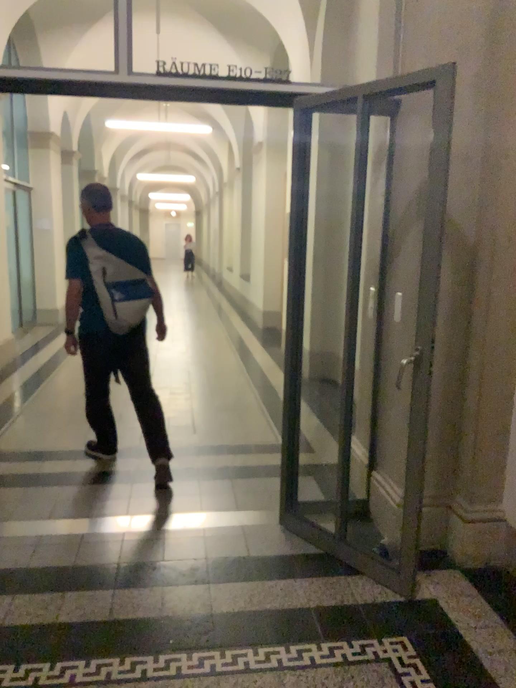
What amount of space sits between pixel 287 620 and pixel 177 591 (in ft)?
1.58

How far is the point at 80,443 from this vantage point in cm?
412

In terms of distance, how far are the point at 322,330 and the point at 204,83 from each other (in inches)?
87.5

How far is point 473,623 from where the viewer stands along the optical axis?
227 cm

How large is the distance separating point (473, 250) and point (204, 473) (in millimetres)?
2094

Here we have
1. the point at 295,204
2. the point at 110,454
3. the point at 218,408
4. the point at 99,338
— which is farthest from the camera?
the point at 218,408

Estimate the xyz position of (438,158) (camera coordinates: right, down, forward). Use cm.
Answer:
(68, -66, 216)

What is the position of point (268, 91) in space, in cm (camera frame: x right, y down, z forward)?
(6, -116, 274)

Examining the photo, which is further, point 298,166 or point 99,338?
point 99,338

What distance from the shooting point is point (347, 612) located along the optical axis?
7.62ft

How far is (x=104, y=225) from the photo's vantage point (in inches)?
137

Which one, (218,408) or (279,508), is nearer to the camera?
(279,508)

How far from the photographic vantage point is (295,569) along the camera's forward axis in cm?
261

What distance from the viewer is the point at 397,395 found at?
2.90 metres

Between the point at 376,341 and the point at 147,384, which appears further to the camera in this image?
the point at 147,384

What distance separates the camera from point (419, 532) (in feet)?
9.22

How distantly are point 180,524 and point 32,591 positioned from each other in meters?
0.80

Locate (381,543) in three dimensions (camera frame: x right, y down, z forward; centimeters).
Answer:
(58, 97, 271)

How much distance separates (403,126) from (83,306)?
6.59 feet

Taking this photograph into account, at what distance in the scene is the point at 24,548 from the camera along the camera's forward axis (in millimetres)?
2730

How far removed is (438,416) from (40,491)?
2.25m

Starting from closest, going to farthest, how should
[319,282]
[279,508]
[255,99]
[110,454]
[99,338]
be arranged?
[255,99] → [279,508] → [99,338] → [110,454] → [319,282]

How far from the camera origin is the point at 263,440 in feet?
14.0
